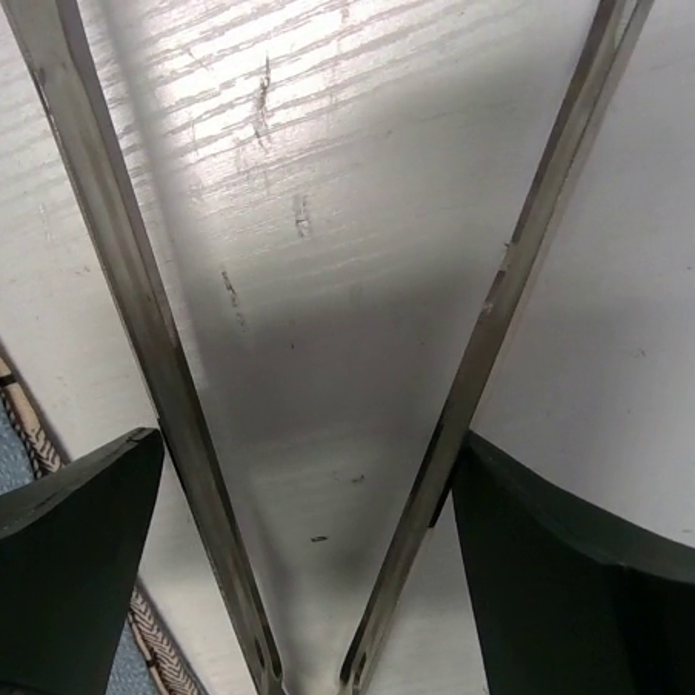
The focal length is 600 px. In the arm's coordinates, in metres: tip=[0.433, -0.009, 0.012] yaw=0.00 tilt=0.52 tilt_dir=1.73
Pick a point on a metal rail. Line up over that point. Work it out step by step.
Metal rail: at (46, 26)
Going straight down, the gripper lands at: (305, 441)
Offset right in the picture ≈ -0.051 m
Offset up in the picture ≈ 0.091 m
Picture right, in the arm's axes = (cos(yaw), sin(yaw)) = (cos(0.00), sin(0.00)) = (1.000, 0.000)
Picture up, in the arm's axes = (-sin(yaw), cos(yaw)) = (0.000, 1.000)
Move = offset right × picture right + offset up × picture up = -0.051 × (1.000, 0.000) + 0.091 × (0.000, 1.000) = (-0.051, 0.091) m
Goal = tip + move = (0.433, -0.009) + (-0.051, 0.091) = (0.382, 0.082) m
Distance to move = √((-0.051)² + 0.091²) = 0.104 m
Already lined up (within 0.02 m)? 0.104 ≥ 0.02, so no
